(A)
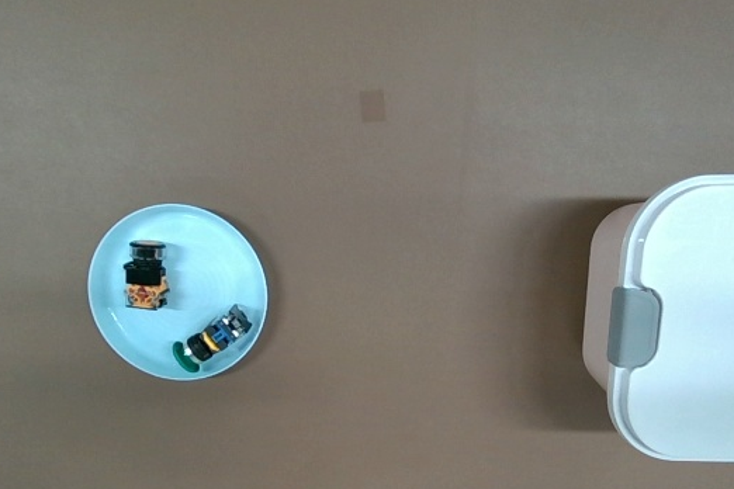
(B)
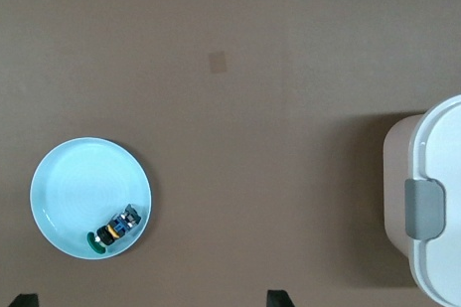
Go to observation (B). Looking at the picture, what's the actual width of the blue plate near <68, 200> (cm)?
18.5 centimetres.
